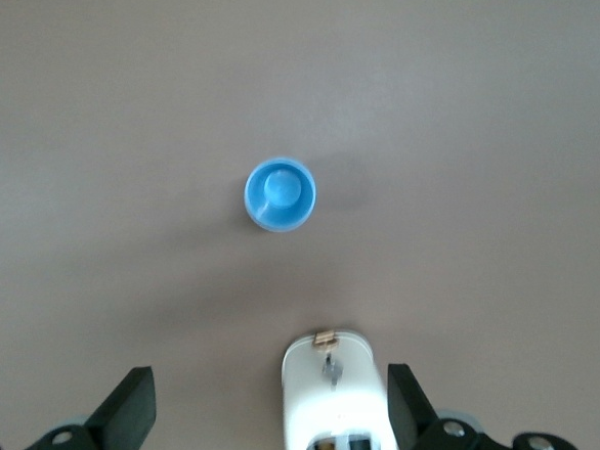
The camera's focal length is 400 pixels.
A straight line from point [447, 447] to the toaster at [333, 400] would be 37.8 centimeters long.
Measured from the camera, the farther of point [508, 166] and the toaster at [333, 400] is point [508, 166].
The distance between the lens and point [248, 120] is 54.6 centimeters.
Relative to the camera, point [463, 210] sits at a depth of 56.5 centimeters.
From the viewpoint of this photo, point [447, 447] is 9.7 centimeters away.
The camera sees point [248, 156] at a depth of 55.4 centimeters.
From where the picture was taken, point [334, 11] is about 51.9 centimeters away.
